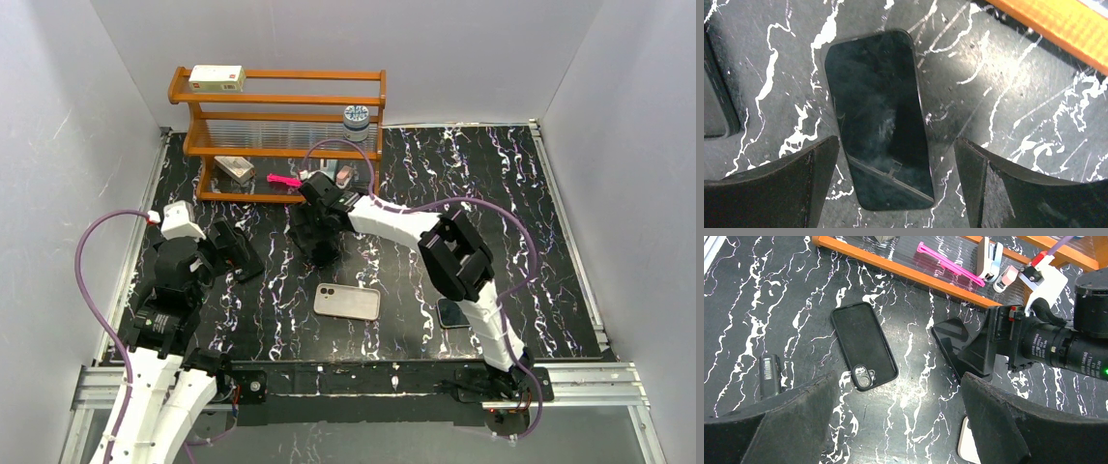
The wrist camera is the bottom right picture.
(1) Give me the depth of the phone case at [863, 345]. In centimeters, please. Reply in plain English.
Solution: In this image, the depth of the phone case at [863, 345] is roughly 35.5 cm.
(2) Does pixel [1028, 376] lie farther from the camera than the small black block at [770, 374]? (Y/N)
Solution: Y.
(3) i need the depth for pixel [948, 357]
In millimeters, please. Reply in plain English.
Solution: In this image, the depth of pixel [948, 357] is roughly 394 mm.
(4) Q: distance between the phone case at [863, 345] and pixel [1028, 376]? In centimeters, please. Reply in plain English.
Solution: The actual distance between the phone case at [863, 345] and pixel [1028, 376] is close to 35.5 cm.
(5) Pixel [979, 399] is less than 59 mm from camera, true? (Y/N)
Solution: N.
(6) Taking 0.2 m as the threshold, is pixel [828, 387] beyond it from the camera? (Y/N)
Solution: N.
